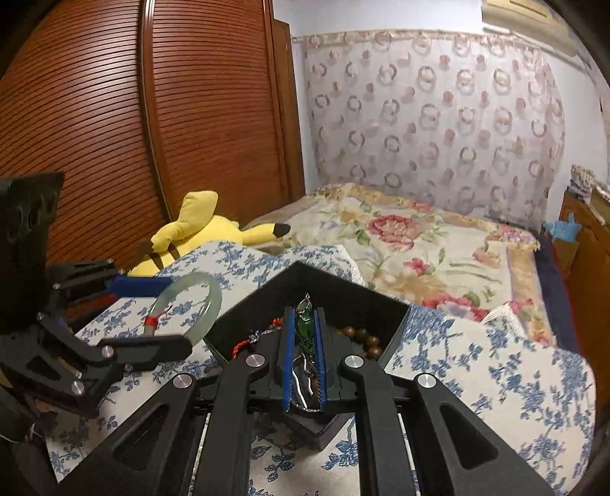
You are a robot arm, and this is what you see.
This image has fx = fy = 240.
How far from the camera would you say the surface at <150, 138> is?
0.630 m.
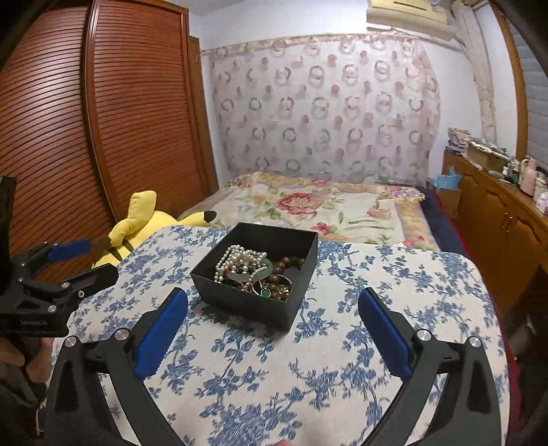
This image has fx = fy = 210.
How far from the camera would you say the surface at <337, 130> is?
1.784 m.
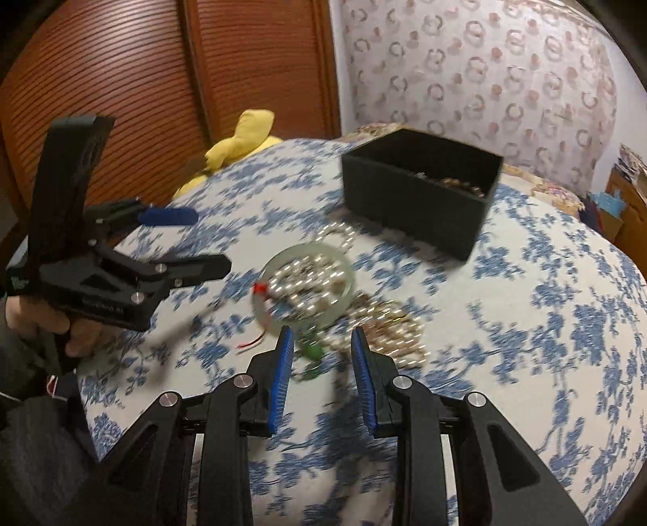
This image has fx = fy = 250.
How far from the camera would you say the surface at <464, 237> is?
0.162 m.
